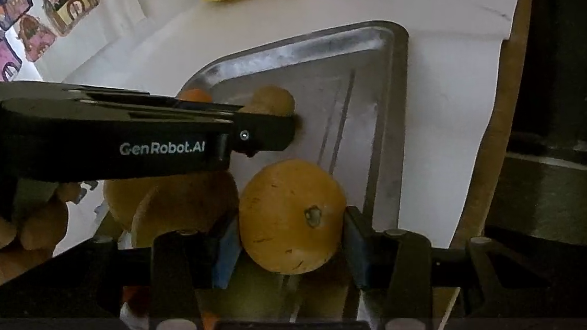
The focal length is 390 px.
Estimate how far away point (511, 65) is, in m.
0.238
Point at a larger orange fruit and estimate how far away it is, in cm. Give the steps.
Location: (291, 209)
Edges: (282, 273), (299, 160)
Size in the image = sqrt((299 - 282)**2 + (273 - 160)**2) = 114 px
Actual size ~ 4.1 cm
Distance = focal length * actual size / size in the image = 390 * 4.1 / 114 = 14.0 cm
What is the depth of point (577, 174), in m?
0.766
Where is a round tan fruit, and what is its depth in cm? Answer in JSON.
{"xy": [187, 201], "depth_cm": 16.7}
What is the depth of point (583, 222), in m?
0.676
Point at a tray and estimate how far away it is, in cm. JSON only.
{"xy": [346, 74], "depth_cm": 28.4}
